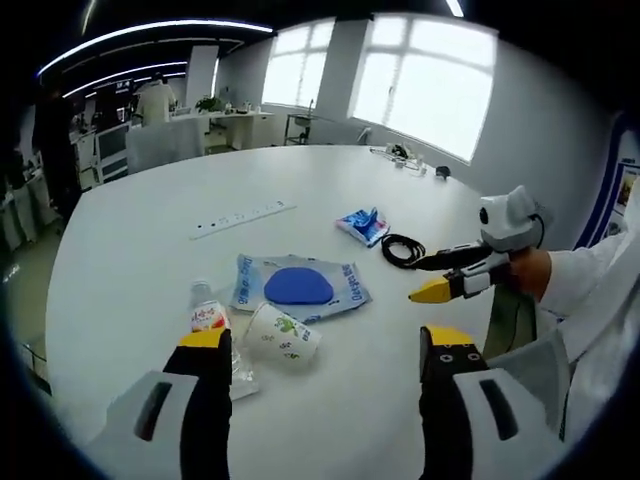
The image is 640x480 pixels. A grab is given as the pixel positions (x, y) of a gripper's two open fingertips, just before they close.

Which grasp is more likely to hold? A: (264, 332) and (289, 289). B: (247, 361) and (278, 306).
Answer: B

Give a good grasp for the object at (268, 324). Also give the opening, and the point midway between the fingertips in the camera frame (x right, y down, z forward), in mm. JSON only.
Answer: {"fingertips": [[270, 367], [295, 317]], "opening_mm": 78, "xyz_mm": [-51, 123, 229]}

